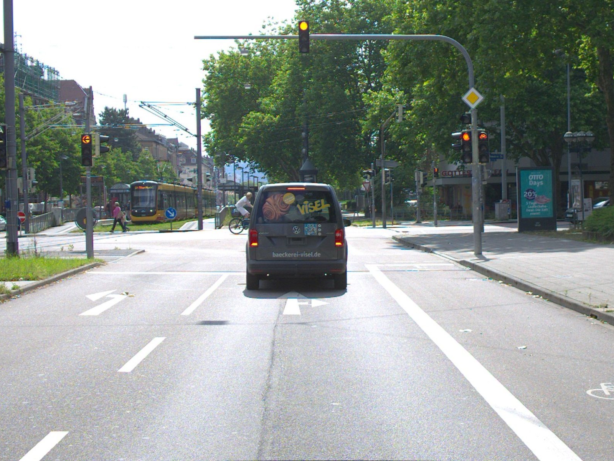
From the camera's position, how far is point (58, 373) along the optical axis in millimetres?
11716

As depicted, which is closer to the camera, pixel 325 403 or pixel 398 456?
pixel 398 456

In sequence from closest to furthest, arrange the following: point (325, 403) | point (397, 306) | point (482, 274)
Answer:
point (325, 403) → point (397, 306) → point (482, 274)

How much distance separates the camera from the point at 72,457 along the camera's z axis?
794cm

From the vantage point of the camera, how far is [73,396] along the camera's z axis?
407 inches

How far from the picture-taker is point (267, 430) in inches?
352

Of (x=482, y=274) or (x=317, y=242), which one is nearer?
(x=317, y=242)

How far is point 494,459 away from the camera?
7892mm

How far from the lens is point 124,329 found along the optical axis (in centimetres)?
1586

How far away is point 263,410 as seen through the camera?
31.6ft

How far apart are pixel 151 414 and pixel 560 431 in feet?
9.68

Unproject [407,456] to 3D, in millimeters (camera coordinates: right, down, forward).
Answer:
(617, 1375, 8040)

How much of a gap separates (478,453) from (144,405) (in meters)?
2.91

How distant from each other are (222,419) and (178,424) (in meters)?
0.36

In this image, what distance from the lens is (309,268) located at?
21.9 metres

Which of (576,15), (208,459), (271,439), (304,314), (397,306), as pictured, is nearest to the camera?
(208,459)

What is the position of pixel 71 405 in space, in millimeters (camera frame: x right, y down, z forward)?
(-1787, 1319, 10001)

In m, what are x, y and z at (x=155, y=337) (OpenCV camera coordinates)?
(-1.70, 1.20, 14.79)

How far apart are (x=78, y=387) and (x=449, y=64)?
4970cm

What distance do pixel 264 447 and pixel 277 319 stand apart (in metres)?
8.82

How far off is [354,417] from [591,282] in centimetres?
1316

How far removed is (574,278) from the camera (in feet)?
76.2

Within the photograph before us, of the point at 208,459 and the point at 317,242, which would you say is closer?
the point at 208,459
